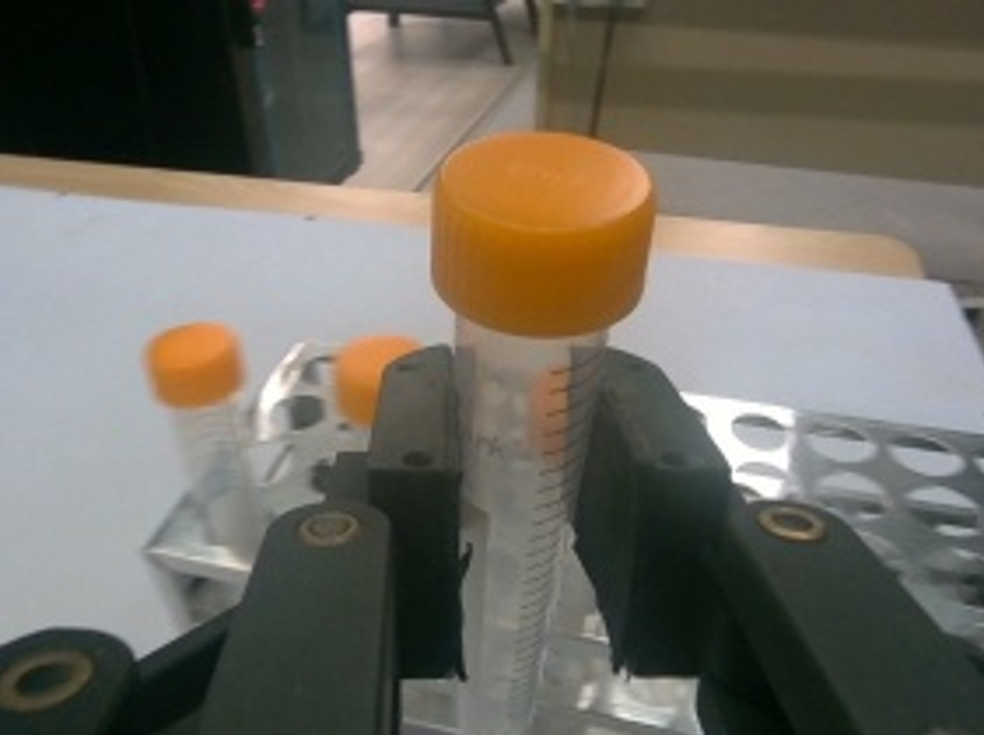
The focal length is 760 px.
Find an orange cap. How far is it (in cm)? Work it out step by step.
Pixel: (197, 369)
Opposite edges: (153, 375), (241, 353)
Apparent span = √((241 - 153)² + (375 - 353)²) = 91 px
True span ≈ 2.0 cm
Distance from the camera = focal length × true span / apparent span = 760 × 2.0 / 91 = 16.7 cm
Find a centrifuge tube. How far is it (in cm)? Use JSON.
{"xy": [541, 215], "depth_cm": 5.8}
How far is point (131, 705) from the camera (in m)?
0.059
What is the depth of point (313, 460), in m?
0.222
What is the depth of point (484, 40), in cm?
368.5
